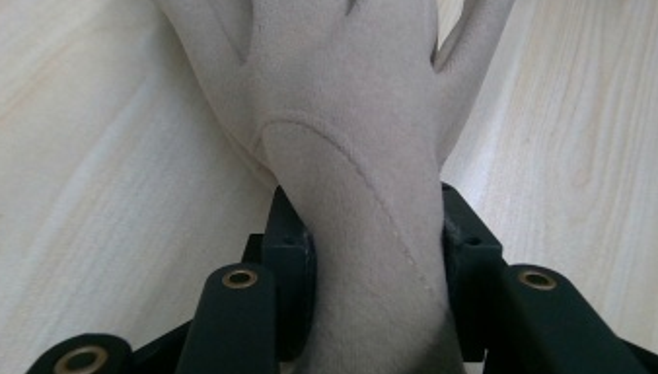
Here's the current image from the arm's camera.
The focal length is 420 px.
For this image, determine the depth of the glove at (341, 137). (Unit: mm) Digits only.
=> 85
Which lies at the greater depth: the surface at (289, 141) or the surface at (571, 223)?
=> surface at (571, 223)
30 millimeters — is the surface at (472, 349) closer than that to the camera? Write 1 for yes and 0 for no.
=> 0
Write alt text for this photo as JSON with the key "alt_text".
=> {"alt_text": "A black gripper grasping a beige-grey glove over a pale wood-grain surface."}
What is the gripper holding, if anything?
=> The gripper is holding a beige-grey glove between its black jaws.
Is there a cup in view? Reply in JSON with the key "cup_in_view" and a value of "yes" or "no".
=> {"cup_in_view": "no"}
Which one is less deep in the scene, the surface at (602, 226) or the surface at (113, 164)?
=> surface at (113, 164)
